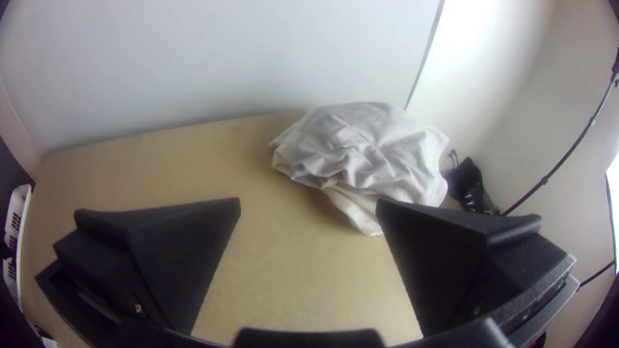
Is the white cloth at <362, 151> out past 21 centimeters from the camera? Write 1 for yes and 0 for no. 1
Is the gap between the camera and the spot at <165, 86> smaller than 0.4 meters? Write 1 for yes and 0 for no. 0
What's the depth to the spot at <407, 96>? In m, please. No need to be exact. 0.78 meters
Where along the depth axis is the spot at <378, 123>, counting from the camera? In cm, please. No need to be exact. 37 centimeters
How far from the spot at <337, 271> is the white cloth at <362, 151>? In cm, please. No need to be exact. 20 centimeters
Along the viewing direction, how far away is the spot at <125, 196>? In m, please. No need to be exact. 0.36 meters
